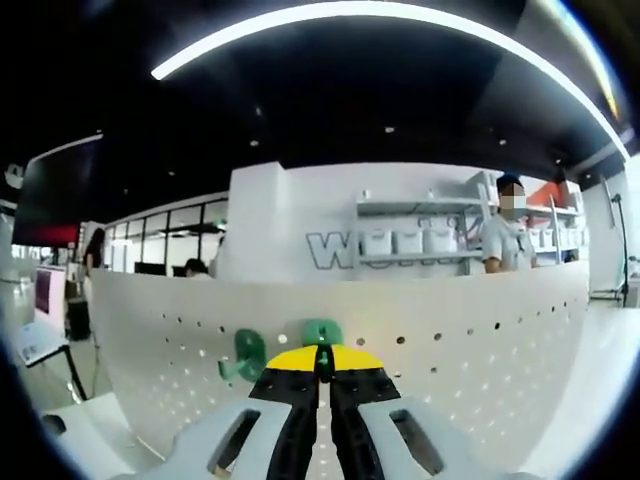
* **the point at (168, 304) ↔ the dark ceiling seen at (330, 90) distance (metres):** 2.09
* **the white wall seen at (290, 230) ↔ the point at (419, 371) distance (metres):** 2.72
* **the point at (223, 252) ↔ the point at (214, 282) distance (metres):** 2.67
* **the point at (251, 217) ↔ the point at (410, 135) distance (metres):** 2.22
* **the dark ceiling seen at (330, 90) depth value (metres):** 1.58
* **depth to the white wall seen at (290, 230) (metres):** 2.76
